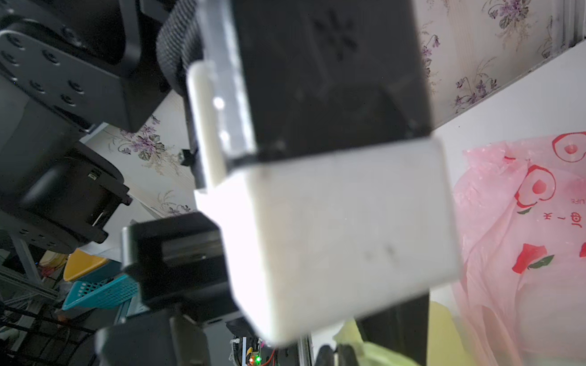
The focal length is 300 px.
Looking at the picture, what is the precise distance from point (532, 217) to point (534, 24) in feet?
1.39

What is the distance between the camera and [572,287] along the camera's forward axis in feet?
1.09

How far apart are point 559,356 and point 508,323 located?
0.06 meters

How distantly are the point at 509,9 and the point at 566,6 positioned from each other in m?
0.12

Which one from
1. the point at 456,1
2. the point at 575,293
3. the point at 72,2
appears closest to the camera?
the point at 72,2

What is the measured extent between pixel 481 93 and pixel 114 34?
0.75m

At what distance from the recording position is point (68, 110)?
0.19 metres

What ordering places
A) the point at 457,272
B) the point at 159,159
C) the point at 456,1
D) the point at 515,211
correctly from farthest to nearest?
the point at 159,159
the point at 456,1
the point at 515,211
the point at 457,272

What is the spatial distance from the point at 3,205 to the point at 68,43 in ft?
0.69

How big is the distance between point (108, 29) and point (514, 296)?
0.48 m

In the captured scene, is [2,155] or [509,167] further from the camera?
[509,167]

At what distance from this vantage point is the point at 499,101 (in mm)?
573

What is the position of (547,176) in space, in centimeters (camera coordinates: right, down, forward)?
(38.6, -1.0, 40.9)

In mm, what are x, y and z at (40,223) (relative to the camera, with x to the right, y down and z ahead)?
(-227, 35, 306)

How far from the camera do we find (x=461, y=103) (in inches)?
26.68

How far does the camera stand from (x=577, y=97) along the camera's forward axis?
47.9 centimetres

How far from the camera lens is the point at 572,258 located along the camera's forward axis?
1.144 feet

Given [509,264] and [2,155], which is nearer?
[2,155]

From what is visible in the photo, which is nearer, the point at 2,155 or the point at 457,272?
the point at 457,272

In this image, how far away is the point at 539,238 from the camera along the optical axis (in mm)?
384

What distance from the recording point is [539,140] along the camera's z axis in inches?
16.87

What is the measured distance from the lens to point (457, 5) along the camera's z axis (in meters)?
0.55

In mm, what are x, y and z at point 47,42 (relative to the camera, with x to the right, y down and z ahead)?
(-107, -58, 150)
